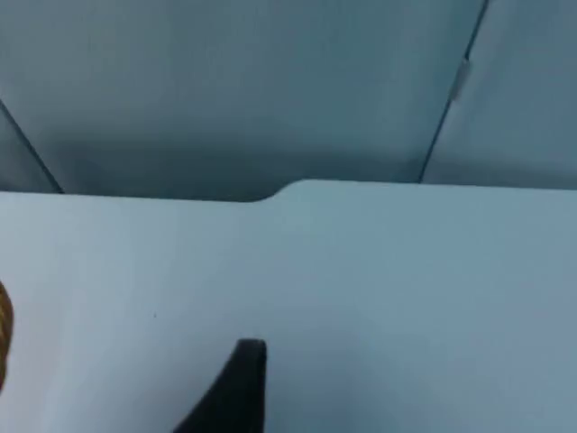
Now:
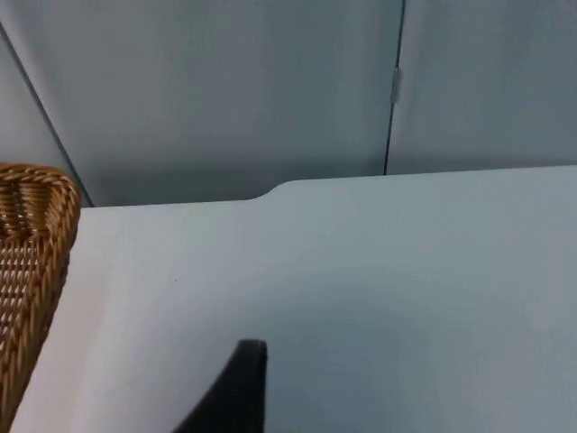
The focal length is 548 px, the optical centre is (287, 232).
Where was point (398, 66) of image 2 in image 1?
[467, 57]
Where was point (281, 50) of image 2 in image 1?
[313, 22]
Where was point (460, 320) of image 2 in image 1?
[503, 410]
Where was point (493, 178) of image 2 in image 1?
[558, 200]
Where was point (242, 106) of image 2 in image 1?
[249, 85]
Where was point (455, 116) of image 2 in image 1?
[527, 122]
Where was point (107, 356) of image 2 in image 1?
[59, 418]
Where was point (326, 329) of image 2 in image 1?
[337, 407]
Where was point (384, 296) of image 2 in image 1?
[411, 365]
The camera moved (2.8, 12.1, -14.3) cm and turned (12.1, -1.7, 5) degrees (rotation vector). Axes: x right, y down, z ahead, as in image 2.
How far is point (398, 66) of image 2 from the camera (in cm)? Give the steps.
Same point in image 1: (467, 57)
Lens distortion: small
With the camera's turn undone = (467, 57) rotated by (-12.1, 1.7, -5) degrees = (466, 162)
Shift in y = 162 - 66 = 96 px
Pixels from centre = 162 - 232 = -70 px
Depth = (focal length * move down - pixels from centre * move ahead) / shift = (548 * 12.1 - (-70) * (-14.3)) / 96 = (6630.8 - 1001) / 96 = 5629.8 / 96 = 58.6 cm
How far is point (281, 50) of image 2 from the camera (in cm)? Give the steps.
Same point in image 1: (313, 22)
Lens distortion: small
With the camera's turn undone = (313, 22) rotated by (-12.1, 1.7, -5) degrees = (315, 144)
Shift in y = 144 - 50 = 94 px
Pixels from centre = 144 - 232 = -88 px
Depth = (focal length * move down - pixels from centre * move ahead) / shift = (548 * 12.1 - (-88) * (-14.3)) / 94 = (6630.8 - 1258.4) / 94 = 5372.4 / 94 = 57.2 cm
